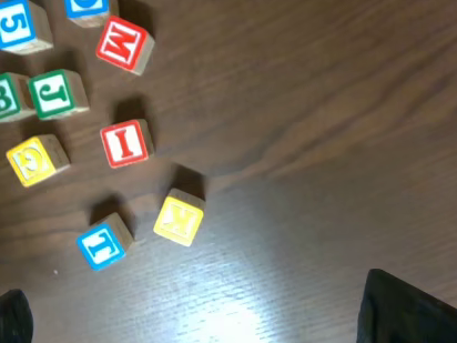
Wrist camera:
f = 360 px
Q1. Which side of the image would the blue block at (101, 248) move toward on its way to the cube at (19, 18), the left or the right?
A1. Left

Q2. State whether the yellow block at (180, 219) lies to the right or left of the cube at (19, 18) as seen in the image.
A2. Right

Q3. Hey, quick question: would the yellow block at (180, 219) be too wide for the gripper if the fingers open to 0.013 m?
A3. Yes

